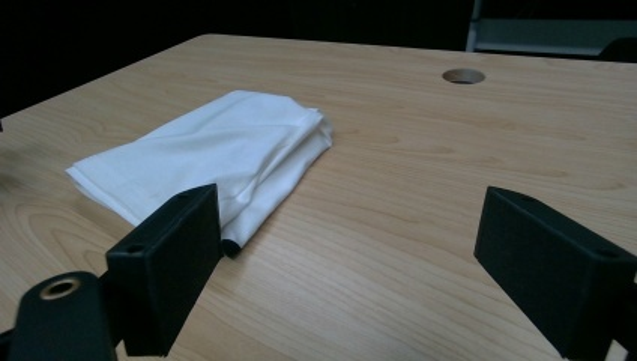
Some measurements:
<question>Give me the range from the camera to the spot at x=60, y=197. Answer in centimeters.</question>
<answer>29.7 centimeters.</answer>
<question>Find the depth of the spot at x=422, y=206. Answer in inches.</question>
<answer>9.4 inches.</answer>
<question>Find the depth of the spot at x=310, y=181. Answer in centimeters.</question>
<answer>27.5 centimeters.</answer>
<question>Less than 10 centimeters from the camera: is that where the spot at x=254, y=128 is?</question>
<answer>No.</answer>
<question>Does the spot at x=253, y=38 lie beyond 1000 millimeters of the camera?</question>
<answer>No.</answer>
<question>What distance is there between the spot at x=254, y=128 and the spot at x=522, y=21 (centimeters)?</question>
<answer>179.2 centimeters.</answer>
